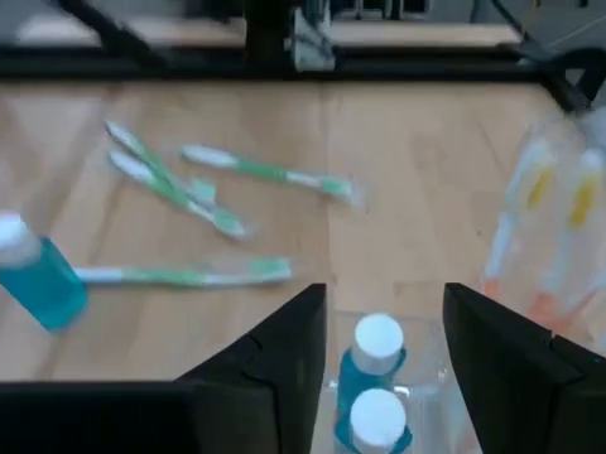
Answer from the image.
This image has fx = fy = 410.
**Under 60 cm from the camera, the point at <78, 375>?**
yes

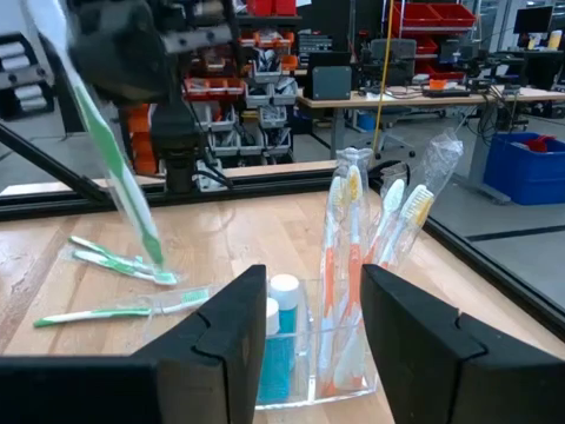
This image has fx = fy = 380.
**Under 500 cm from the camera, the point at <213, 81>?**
yes

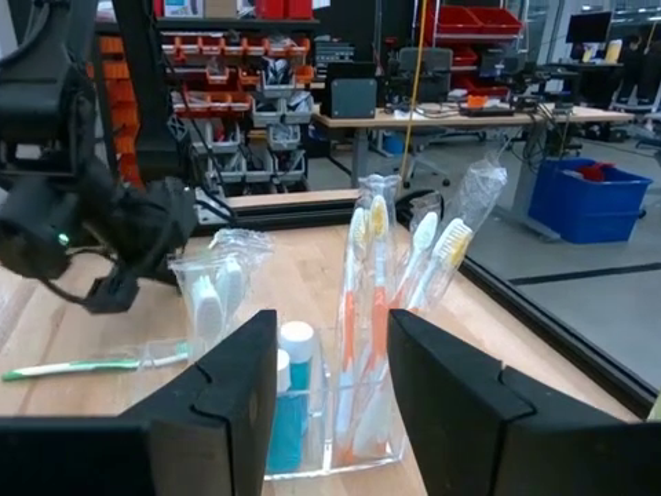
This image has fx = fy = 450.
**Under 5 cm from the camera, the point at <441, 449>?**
no

